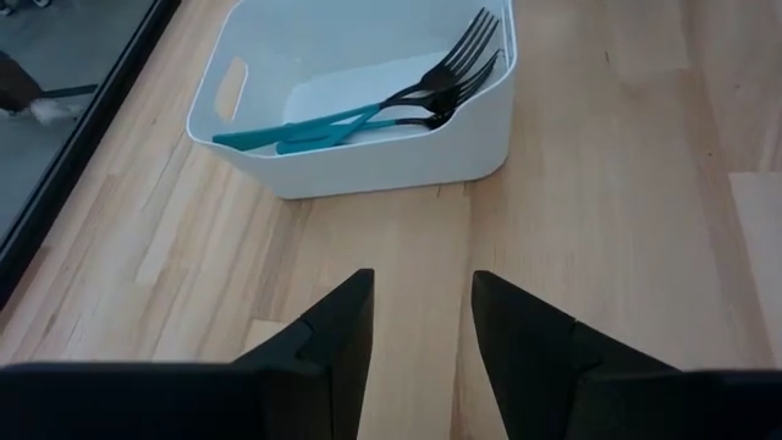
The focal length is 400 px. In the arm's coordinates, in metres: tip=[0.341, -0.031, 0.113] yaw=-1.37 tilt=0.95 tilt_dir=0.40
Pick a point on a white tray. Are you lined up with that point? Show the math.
White tray: at (368, 165)
Going straight down, the gripper lands at: (474, 378)
Gap right in the image ≈ -0.046 m
Gap up in the image ≈ 0.118 m
Image right, in the arm's axes = (cos(yaw), sin(yaw)) = (cos(-1.37), sin(-1.37)) = (0.199, -0.980)
Image up, in the arm's axes = (-sin(yaw), cos(yaw)) = (0.980, 0.199)
Move = gap right * image right + gap up * image up = -0.046 * (0.199, -0.980) + 0.118 * (0.980, 0.199) = (0.106, 0.069) m
New position = tip + move = (0.341, -0.031) + (0.106, 0.069) = (0.447, 0.038) m
Distance to move = sqrt(0.106^2 + 0.069^2) = 0.126 m
Lined up (within 0.02 m)? 0.126 >= 0.02, so no
